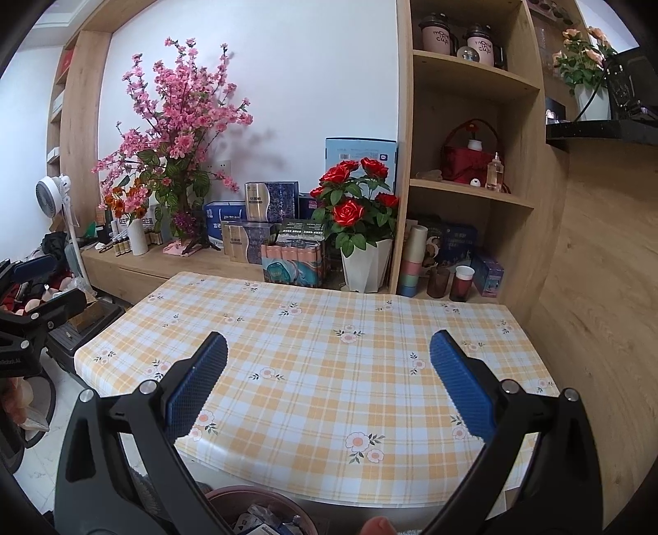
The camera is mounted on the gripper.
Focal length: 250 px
So how much further back is the boxes at (251, 230) than the cups at (462, 282), then, in centimeters?
22.2
So how much further back is the surface at (208, 93) than the checked yellow tablecloth at (329, 370), then, in centimeters?
40.0
So how much further back is the surface at (477, 123) than the surface at (368, 395), then, in centimeters?
30.6
which one closer to camera, the rose pot at (365, 263) or the surface at (315, 179)?
rose pot at (365, 263)
Please tell me the depth of the surface at (404, 265) as seen from the camera. (in centimeters)
76.4
How far back from the lens is the surface at (461, 422), in centimeters?
34.7
I'd like the distance from the camera to the surface at (513, 391). (in centimeters)
6.1
Tell me how far it is between the rose pot at (365, 263) and the boxes at (251, 230). (in centimeters)
48.4
